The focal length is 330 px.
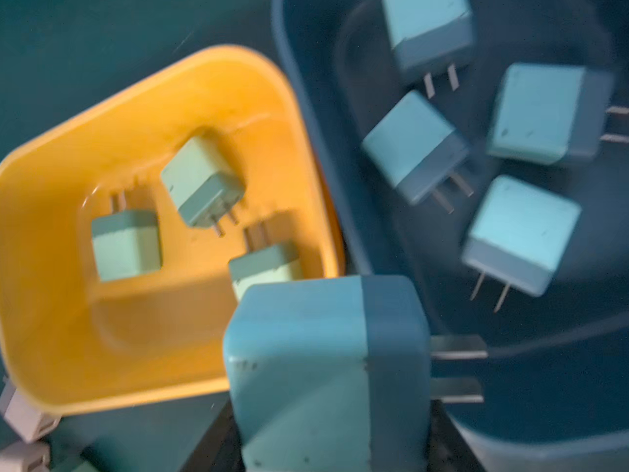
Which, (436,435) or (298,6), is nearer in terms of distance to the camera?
(436,435)

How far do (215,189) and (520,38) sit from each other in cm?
19.7

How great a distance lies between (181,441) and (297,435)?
23.3 cm

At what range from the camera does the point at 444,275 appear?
0.196m

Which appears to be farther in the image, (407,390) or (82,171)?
(82,171)

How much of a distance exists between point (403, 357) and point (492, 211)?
0.401ft

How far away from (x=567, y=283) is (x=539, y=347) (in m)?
0.036

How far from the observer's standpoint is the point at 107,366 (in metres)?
0.259

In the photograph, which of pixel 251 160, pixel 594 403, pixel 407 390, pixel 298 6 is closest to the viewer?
pixel 407 390

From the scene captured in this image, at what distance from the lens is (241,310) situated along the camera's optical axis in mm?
82

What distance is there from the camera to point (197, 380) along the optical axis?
0.617ft

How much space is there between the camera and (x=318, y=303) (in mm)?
82

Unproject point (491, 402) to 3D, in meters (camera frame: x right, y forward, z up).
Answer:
(0.083, 0.155, -0.072)

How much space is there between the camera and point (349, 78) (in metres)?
0.210

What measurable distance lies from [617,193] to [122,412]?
37.0 centimetres

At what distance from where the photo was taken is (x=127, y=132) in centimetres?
21.8

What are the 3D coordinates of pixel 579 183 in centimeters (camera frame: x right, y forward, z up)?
(14.1, 17.4, 2.6)

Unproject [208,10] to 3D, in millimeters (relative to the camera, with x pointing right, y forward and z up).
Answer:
(-80, 246, 159)

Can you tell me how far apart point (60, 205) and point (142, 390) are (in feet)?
0.541

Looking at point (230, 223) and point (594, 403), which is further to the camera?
point (230, 223)

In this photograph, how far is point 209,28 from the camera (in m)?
0.246

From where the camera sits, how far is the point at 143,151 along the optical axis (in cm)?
24.6

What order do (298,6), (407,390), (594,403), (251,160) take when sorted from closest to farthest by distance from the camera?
1. (407,390)
2. (594,403)
3. (298,6)
4. (251,160)
